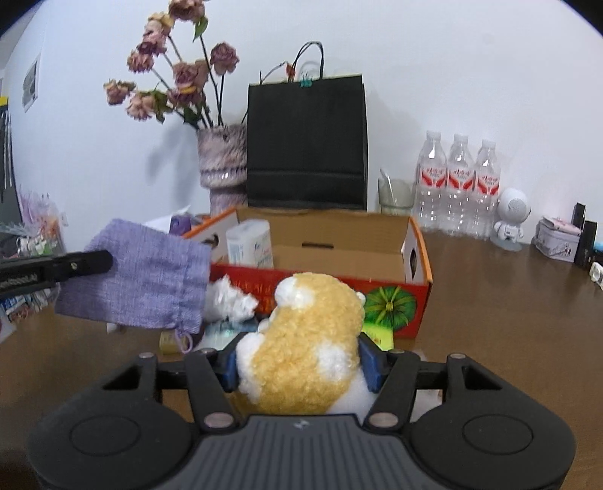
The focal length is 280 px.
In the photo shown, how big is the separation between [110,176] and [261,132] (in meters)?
0.783

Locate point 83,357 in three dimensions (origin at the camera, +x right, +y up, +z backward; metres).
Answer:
(-0.270, -0.105, -0.254)

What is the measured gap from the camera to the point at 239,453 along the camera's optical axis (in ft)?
0.148

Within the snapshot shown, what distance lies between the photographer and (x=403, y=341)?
0.918 ft

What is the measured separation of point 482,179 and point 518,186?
0.421 feet

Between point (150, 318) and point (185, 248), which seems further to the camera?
point (185, 248)

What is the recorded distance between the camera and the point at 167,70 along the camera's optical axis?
0.617m

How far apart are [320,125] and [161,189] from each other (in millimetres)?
608

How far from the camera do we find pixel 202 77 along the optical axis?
1.438 ft

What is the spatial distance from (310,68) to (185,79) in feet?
0.936

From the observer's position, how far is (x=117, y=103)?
49.8cm

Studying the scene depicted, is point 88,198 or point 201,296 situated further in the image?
point 88,198

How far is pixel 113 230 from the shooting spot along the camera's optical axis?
18.6 centimetres

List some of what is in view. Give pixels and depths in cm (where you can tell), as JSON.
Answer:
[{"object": "glass", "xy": [396, 196]}, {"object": "black paper bag", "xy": [307, 143], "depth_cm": 51.5}, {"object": "pouch", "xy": [147, 279], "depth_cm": 20.3}, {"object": "box", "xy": [418, 249]}, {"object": "white packet", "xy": [251, 243], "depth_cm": 35.0}]

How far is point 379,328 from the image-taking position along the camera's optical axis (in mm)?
270

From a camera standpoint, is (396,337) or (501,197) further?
(501,197)

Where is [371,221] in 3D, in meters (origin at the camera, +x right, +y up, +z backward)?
(0.115, 0.084, -0.457)

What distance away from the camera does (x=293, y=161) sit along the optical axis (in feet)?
1.764
